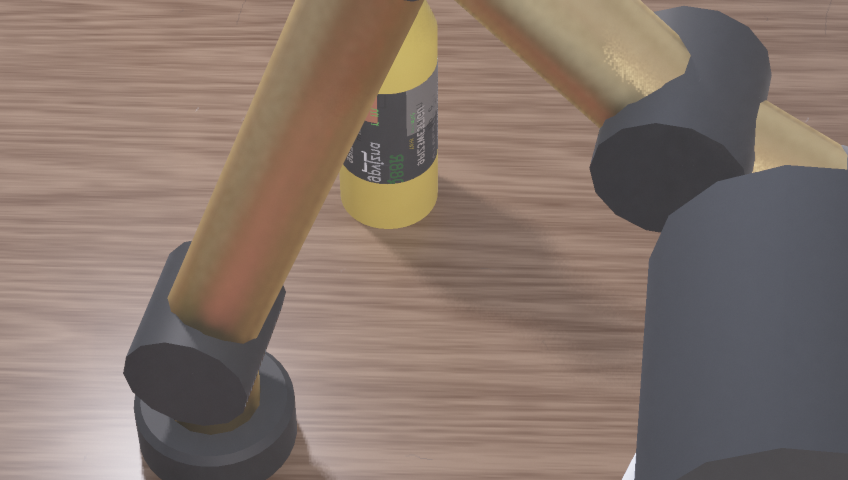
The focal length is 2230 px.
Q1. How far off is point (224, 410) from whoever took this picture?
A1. about 1.17m

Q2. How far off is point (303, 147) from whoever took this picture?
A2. about 1.02m

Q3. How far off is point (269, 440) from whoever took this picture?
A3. about 1.21m

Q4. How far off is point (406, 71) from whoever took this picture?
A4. about 1.26m

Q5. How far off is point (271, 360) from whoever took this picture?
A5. about 1.24m

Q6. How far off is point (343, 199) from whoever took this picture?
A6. about 1.36m

